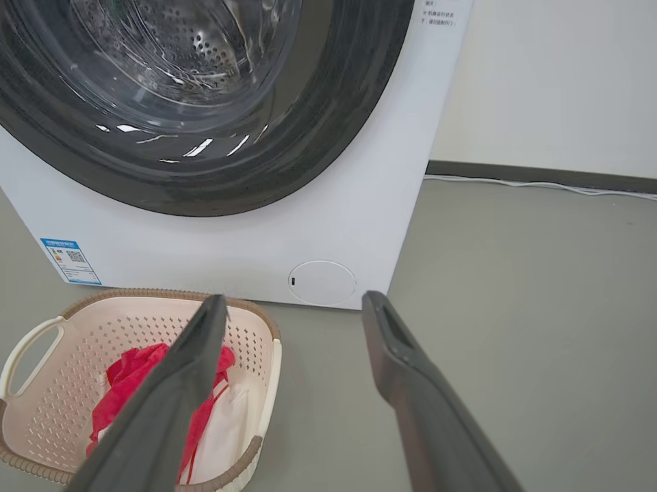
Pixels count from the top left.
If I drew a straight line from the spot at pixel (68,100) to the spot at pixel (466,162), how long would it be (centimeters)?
approx. 85.0 centimeters

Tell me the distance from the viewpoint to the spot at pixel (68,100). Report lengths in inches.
approx. 13.8 inches

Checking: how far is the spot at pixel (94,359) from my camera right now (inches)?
approx. 17.3 inches

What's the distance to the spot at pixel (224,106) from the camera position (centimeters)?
approx. 37.7 centimeters

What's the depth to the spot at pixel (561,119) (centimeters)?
approx. 81.0 centimeters

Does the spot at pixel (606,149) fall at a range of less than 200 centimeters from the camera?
yes

